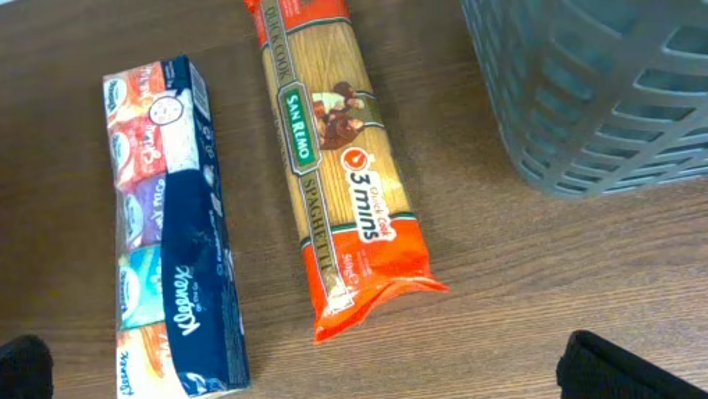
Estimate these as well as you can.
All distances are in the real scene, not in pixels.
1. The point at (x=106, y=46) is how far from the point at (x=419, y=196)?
They're about 359 millimeters apart.
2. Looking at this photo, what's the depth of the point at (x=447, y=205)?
It's about 343 millimeters away.
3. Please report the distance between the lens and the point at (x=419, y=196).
It's 348 millimeters away.
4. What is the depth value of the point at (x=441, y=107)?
Approximately 370 millimeters.
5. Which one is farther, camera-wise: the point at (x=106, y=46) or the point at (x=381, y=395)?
The farther one is the point at (x=106, y=46).
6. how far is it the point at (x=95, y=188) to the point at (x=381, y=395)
approx 306 millimeters
